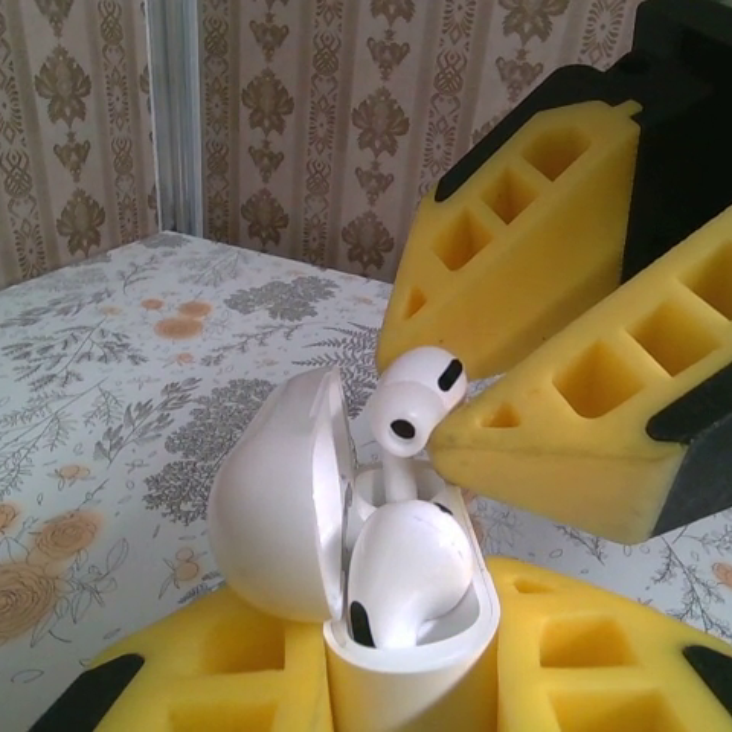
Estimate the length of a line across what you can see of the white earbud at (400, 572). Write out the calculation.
Real size ≈ 1.5 cm
Edges: (349, 572), (473, 572)
Apparent size = 473 - 349 = 124 px
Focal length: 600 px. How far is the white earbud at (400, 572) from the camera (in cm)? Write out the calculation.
Depth = focal length * real size / apparent size = 600 * 1.5 / 124 = 7.3 cm
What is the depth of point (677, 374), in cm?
8.1
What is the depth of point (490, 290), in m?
0.109
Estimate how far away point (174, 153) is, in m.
0.732
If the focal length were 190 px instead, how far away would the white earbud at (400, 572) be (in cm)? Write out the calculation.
Depth = focal length * real size / apparent size = 190 * 1.5 / 124 = 2.3 cm
